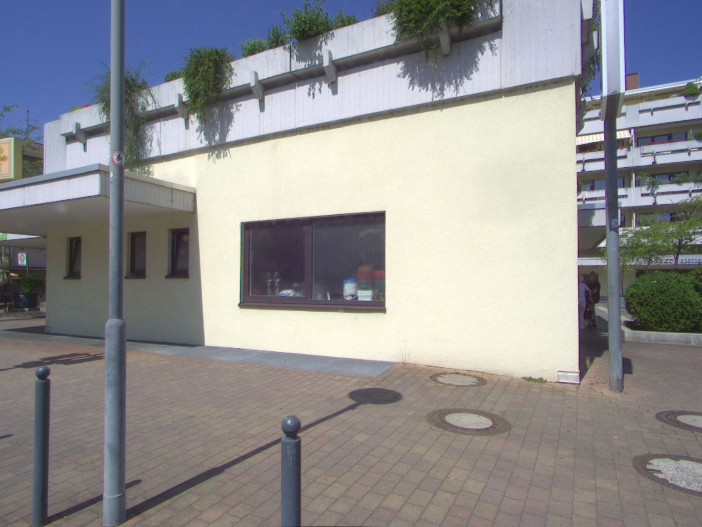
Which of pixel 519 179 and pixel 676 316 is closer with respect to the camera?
pixel 519 179

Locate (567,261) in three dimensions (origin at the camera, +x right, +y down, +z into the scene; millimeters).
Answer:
(2842, -15, 5863)

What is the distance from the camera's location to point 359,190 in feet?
23.4

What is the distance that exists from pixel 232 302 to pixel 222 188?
2.19 metres

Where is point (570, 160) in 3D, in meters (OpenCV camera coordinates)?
(2.89, -1.30, 5.89)

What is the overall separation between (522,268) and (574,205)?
101 cm

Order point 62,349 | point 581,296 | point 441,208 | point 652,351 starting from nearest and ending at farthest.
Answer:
point 581,296 → point 441,208 → point 62,349 → point 652,351

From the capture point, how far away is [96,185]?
22.5 feet

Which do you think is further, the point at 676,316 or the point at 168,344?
the point at 676,316

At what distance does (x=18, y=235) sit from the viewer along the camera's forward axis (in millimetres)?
13389

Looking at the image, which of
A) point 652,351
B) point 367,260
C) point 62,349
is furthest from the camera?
point 652,351

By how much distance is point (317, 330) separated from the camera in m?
7.39

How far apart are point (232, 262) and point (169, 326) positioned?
1994mm

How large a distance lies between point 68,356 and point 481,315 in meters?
6.93

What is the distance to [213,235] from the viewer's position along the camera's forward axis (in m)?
8.49

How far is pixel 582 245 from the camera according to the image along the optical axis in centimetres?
581

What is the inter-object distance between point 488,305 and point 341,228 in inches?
104

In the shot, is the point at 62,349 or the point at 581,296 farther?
the point at 62,349

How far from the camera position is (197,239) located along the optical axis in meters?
8.65

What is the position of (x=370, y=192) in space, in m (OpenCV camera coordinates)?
(0.30, -1.11, 7.08)

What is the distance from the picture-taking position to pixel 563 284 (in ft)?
19.3

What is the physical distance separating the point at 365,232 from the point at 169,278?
176 inches

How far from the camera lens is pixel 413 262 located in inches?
265
